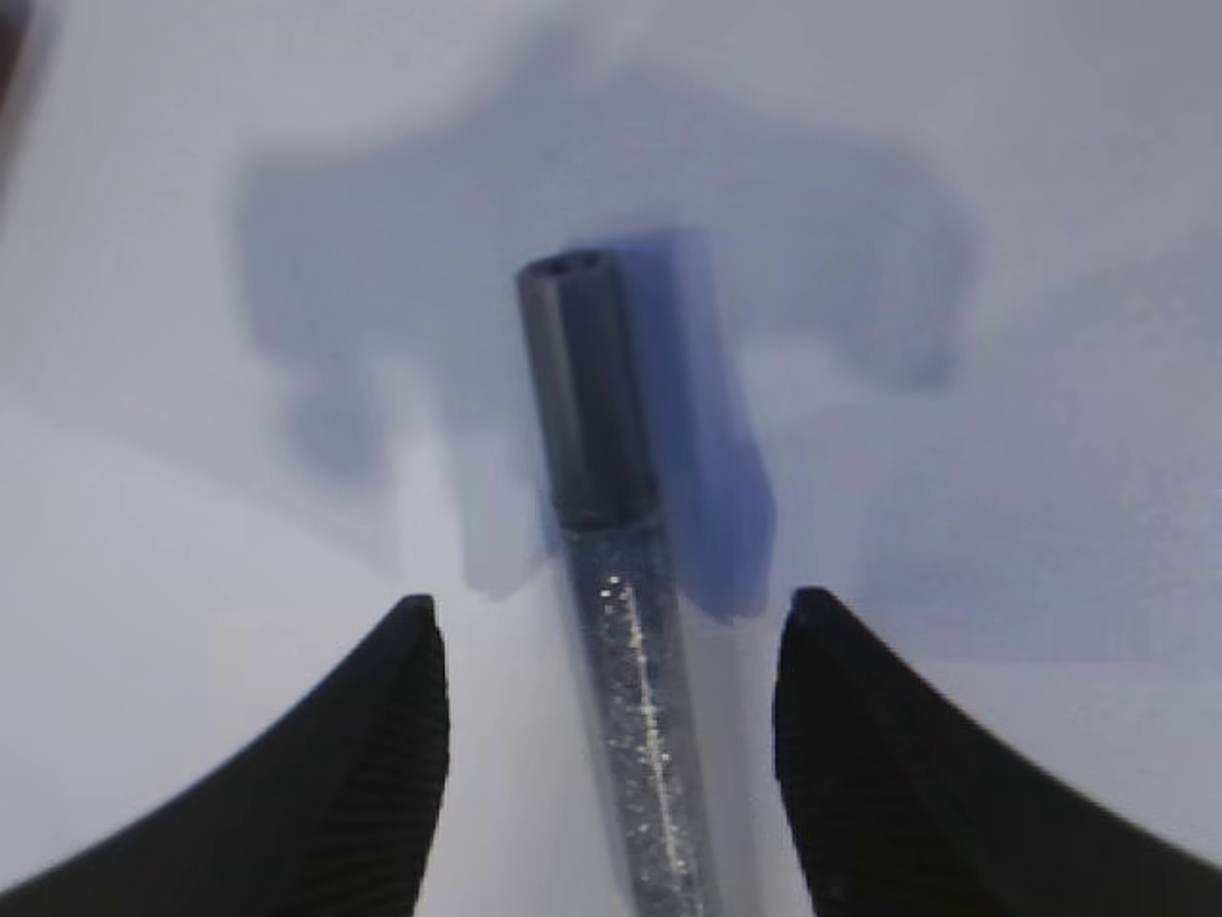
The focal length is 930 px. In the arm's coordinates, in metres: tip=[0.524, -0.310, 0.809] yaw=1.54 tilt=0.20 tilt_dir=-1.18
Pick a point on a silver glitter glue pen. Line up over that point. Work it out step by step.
Silver glitter glue pen: at (569, 295)
Going straight down, the gripper lands at: (608, 609)
Offset right in the picture ≈ -0.005 m
Offset up in the picture ≈ 0.042 m
Picture right, in the arm's axes = (cos(yaw), sin(yaw)) = (cos(1.54), sin(1.54)) = (0.031, 1.000)
Picture up, in the arm's axes = (-sin(yaw), cos(yaw)) = (-1.000, 0.031)
Move = offset right × picture right + offset up × picture up = -0.005 × (0.031, 1.000) + 0.042 × (-1.000, 0.031) = (-0.042, -0.004) m
Target = tip + move = (0.524, -0.310) + (-0.042, -0.004) = (0.482, -0.314) m
Length of the move = √((-0.042)² + (-0.004)²) = 0.042 m
Lined up to begin with (within 0.02 m)? 0.042 ≥ 0.02, so no
